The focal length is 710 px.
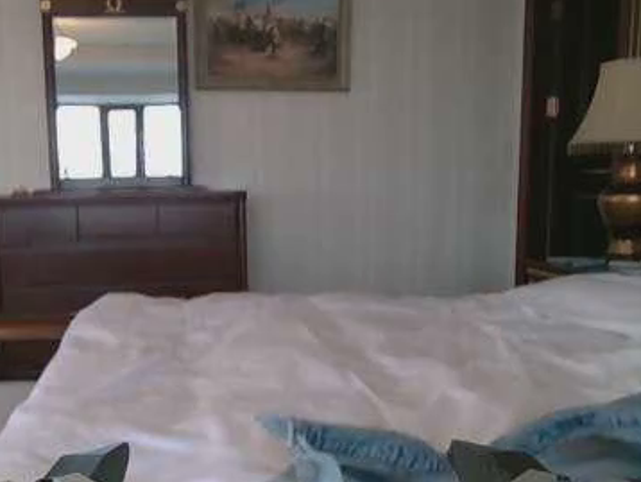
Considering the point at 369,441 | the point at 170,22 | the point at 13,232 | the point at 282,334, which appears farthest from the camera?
the point at 170,22

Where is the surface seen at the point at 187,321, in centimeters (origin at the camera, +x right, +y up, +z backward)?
(-27.6, -16.6, -143.4)

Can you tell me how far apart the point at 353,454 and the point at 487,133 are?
3677mm

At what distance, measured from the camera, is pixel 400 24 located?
389.3 cm

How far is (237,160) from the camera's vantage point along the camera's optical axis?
3.74m

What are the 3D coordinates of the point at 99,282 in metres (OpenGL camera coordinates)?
(-1.008, -0.186, -3.139)

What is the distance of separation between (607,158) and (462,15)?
108.7 centimetres

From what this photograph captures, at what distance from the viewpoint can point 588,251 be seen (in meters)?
3.99

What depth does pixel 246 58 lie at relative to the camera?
370.5 centimetres

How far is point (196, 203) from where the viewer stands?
10.568ft

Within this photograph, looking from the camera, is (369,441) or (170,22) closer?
(369,441)

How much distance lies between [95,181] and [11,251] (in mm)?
656

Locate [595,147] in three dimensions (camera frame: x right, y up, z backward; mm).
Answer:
(1011, 340, -2748)

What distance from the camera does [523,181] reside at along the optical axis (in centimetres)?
402.3

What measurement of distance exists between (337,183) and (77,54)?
1.49m

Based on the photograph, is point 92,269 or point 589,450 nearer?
point 589,450

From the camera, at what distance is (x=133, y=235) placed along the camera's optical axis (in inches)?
124.48

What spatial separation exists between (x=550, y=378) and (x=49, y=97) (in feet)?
10.09

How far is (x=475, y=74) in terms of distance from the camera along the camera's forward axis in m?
4.00

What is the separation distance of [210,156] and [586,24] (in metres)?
2.06

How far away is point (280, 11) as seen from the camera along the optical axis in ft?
12.24

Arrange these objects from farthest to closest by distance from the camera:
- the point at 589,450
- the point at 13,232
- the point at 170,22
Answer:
the point at 170,22 > the point at 13,232 > the point at 589,450

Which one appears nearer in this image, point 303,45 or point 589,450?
point 589,450
